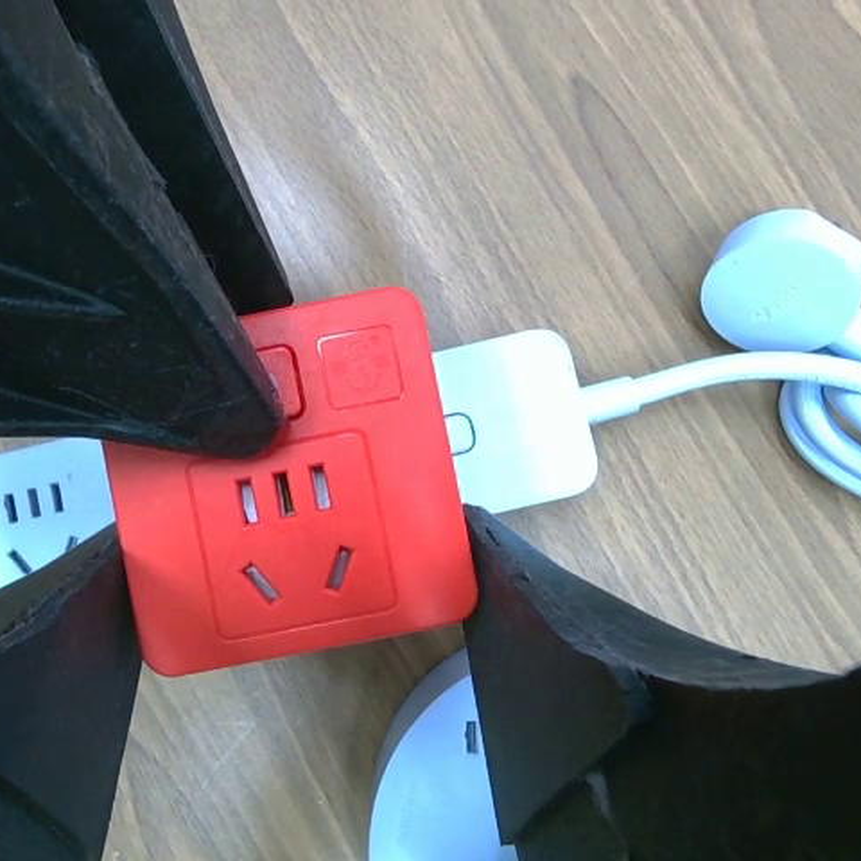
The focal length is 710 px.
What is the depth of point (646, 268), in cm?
20.8
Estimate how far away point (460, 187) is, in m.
0.21
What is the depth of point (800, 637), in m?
0.20
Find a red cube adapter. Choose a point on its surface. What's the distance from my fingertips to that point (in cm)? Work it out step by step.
Where the fingertips would meet: pixel (306, 527), depth ≈ 14.9 cm
Red cube adapter: pixel (325, 542), depth ≈ 11.7 cm
Forward = object depth − fingertip depth = 11.7 − 14.9 = -3.2 cm
Right of the fingertips ≈ 0.4 cm
Down from the fingertips ≈ -0.2 cm
Straight-line distance = √(forward² + right² + down²) = √((-3.2)² + 0.4² + (-0.2)²) = 3.2 cm
